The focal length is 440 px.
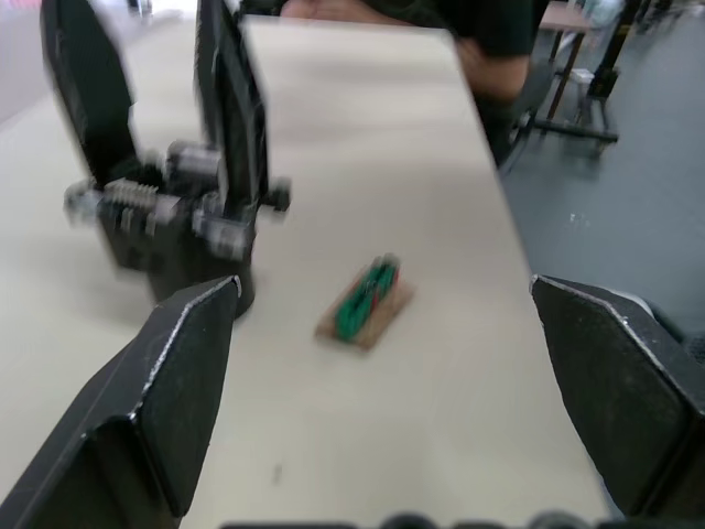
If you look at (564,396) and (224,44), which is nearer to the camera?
(564,396)

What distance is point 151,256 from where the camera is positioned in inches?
6.40

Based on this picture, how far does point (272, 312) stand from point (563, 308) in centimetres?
14.6

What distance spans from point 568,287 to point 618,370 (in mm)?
19

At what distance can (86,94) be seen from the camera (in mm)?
149

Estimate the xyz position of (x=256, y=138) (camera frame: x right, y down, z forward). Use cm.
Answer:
(-3.3, -4.3, 14.9)

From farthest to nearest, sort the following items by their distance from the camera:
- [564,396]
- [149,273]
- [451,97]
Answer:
[451,97], [149,273], [564,396]

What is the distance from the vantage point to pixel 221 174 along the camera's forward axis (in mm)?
149

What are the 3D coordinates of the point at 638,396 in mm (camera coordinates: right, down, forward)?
(44, 20, 66)

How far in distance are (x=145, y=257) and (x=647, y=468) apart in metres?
0.16

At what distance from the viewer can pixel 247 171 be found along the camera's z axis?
152 millimetres

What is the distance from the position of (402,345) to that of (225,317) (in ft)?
0.38

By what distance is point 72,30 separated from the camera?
0.14m

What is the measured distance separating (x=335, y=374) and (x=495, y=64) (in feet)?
2.48

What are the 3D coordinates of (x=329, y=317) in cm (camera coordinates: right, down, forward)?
(-1.0, 2.6, 20.3)

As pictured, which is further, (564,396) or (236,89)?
(236,89)

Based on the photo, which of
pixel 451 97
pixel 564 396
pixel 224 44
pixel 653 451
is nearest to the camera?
pixel 653 451

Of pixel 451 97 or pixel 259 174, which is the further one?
pixel 451 97

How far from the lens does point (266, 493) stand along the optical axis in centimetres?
14.3

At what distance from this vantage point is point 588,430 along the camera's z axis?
0.08 m

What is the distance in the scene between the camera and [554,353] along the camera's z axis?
9.1cm

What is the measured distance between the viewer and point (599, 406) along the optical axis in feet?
0.25

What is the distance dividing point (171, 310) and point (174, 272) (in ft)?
0.32
